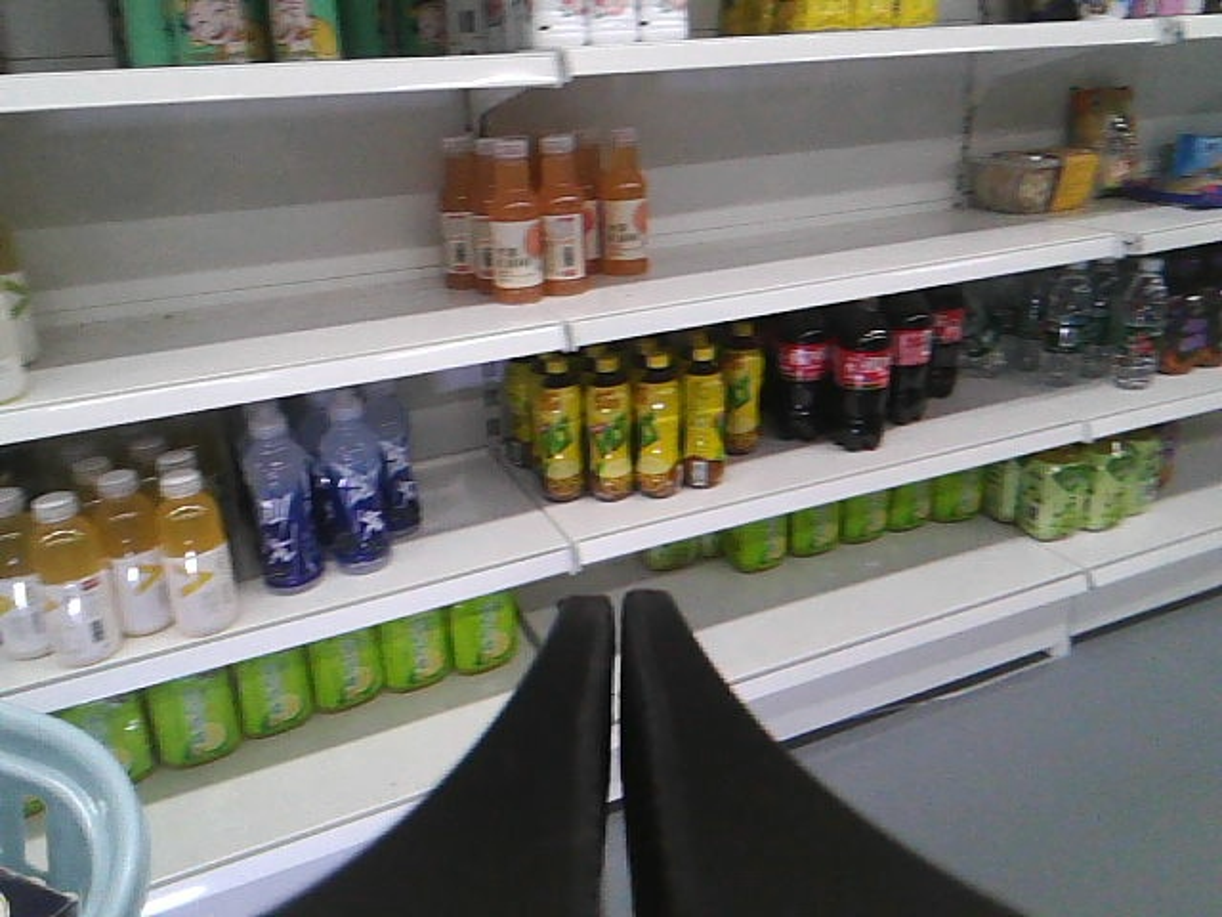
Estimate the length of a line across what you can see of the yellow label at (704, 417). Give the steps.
Real size ≈ 12.0 cm
Endpoints: (704, 375), (704, 457)
Apparent size = 457 − 375 = 82 px
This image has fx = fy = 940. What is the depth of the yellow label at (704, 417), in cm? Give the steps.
Depth = focal length × real size / apparent size = 940 × 12.0 / 82 = 137.6 cm
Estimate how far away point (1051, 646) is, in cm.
166.0
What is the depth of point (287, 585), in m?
1.15
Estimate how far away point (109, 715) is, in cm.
116.7
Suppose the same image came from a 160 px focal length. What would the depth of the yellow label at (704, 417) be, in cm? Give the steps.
Depth = focal length × real size / apparent size = 160 × 12.0 / 82 = 23.4 cm
